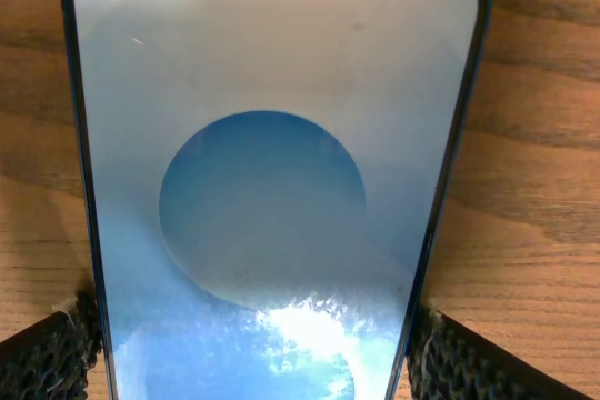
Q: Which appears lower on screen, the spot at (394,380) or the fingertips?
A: the spot at (394,380)
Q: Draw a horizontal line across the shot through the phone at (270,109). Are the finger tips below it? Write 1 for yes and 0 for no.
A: 1
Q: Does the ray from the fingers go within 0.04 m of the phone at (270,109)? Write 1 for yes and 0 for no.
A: 0
